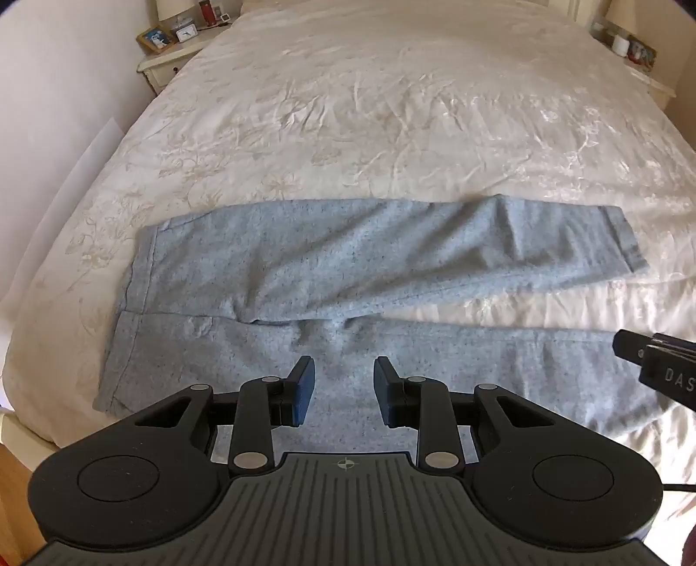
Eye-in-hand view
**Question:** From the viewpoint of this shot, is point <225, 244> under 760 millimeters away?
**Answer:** yes

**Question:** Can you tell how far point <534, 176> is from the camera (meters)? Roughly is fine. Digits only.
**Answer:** 0.47

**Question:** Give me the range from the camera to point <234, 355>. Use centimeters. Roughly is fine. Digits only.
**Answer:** 39

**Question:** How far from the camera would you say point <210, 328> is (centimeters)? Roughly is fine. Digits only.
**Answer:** 40

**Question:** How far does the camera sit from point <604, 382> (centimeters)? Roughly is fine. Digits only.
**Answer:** 31

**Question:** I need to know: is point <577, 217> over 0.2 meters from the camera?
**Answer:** yes

